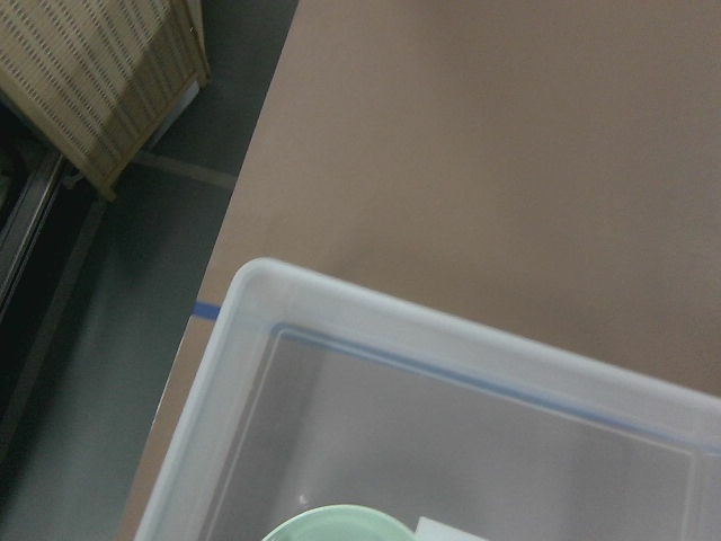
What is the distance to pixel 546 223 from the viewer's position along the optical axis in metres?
0.382

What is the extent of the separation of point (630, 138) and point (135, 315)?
1.071 meters

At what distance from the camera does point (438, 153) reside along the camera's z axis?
0.391 m

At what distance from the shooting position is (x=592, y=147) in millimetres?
400

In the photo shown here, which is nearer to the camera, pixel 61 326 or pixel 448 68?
pixel 448 68

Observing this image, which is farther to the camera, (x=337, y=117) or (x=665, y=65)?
(x=665, y=65)

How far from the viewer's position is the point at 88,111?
1.036m

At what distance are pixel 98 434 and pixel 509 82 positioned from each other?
1.078 metres

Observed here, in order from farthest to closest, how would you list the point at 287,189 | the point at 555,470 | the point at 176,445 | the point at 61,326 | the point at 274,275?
the point at 61,326 > the point at 287,189 > the point at 555,470 > the point at 274,275 > the point at 176,445

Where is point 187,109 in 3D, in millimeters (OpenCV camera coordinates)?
(-439, -415, 1327)

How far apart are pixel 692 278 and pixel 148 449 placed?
0.389 metres

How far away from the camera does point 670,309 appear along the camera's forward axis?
1.219 ft

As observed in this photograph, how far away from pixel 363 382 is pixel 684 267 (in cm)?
24.8

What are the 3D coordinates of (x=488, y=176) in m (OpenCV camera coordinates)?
(0.094, -0.072, 0.389)

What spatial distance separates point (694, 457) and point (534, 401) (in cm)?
11.1

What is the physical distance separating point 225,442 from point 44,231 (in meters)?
1.102

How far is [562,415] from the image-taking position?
0.347m

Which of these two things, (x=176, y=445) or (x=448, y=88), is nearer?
(x=176, y=445)

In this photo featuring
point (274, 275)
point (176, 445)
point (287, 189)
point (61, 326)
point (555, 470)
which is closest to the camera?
point (176, 445)

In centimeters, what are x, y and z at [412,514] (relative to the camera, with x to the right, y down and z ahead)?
(3.2, 15.0, 32.6)

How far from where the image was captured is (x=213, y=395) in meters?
0.261

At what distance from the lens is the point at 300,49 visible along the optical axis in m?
0.404

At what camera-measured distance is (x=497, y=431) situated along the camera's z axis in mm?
342
